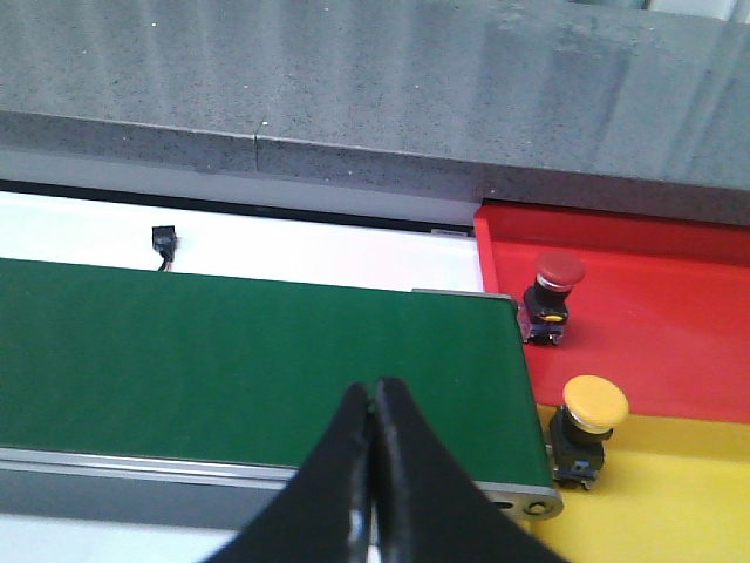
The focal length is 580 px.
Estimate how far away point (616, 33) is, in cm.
89.1
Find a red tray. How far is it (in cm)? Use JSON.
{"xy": [660, 304], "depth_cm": 53.7}
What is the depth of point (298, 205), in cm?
60.2
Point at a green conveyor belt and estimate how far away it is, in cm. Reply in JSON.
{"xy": [125, 363], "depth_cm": 35.3}
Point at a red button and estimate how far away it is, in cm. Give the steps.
Location: (558, 266)
Opposite edges: (538, 256), (582, 278)
Apparent size = √((582 - 538)² + (278 - 256)²) = 49 px
Physical size ≈ 3.6 cm
Distance = focal length × physical size / apparent size = 580 × 3.6 / 49 = 42.6 cm
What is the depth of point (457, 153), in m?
0.543
